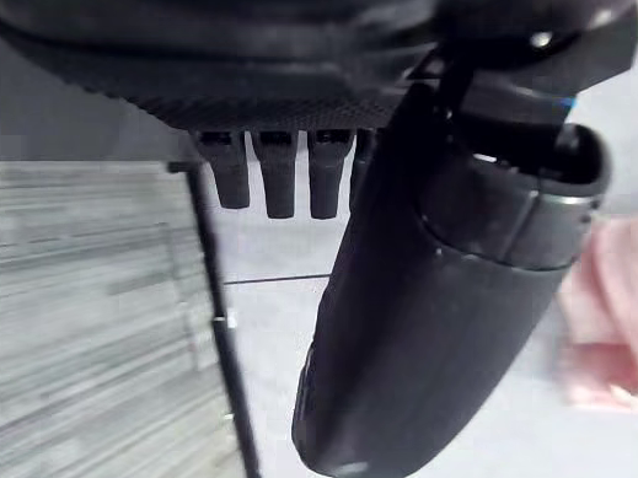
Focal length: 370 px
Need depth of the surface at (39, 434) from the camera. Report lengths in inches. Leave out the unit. 22.6
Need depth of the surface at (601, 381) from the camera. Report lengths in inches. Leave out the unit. 15.4
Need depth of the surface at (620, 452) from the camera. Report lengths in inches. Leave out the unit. 17.0
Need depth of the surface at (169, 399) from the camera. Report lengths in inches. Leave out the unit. 29.0
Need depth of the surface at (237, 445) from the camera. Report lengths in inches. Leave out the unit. 33.3
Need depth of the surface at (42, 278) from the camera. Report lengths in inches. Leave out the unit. 23.9
